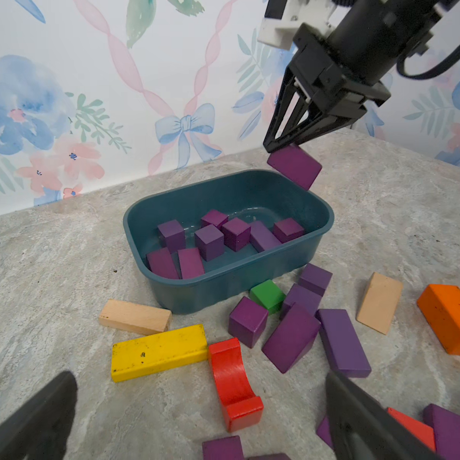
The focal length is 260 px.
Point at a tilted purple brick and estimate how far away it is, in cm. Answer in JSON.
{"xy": [294, 165], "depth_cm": 28.6}
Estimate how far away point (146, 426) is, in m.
0.210
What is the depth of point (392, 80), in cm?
64.1
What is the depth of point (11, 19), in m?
0.368
